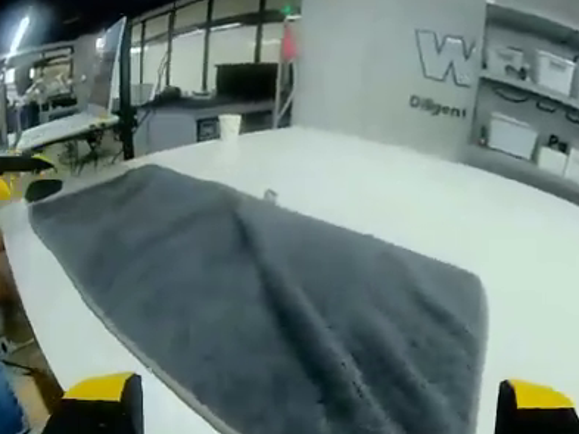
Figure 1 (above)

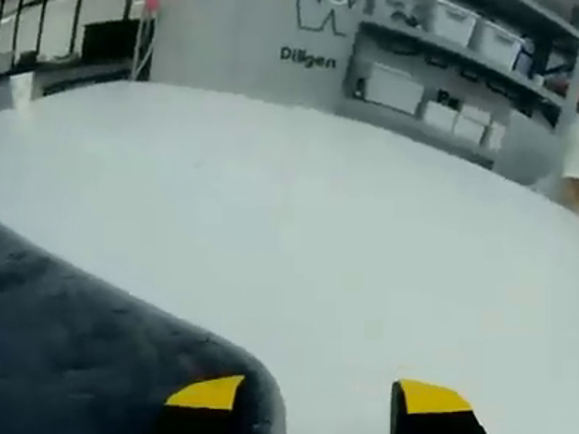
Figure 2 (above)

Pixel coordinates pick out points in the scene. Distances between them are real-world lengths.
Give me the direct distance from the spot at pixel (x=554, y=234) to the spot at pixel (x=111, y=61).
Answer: 291 cm
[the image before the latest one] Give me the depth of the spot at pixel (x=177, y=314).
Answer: 26 cm
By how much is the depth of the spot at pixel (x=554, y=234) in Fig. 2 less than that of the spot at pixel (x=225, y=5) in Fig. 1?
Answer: 306 cm
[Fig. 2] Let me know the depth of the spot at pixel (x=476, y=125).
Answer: 187 cm
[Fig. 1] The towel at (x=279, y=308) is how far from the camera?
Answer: 27 cm
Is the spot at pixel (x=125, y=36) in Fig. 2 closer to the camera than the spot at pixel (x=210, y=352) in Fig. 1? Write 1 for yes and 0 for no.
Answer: 0
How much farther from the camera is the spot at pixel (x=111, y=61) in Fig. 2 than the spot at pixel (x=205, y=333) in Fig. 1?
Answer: 181 cm
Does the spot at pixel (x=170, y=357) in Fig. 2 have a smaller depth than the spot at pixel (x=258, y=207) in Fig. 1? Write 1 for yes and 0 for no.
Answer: 1
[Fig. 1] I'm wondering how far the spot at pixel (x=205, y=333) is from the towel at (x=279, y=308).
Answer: 7 cm
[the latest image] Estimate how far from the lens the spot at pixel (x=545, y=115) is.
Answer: 190 cm
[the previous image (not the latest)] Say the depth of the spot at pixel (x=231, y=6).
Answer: 347 cm
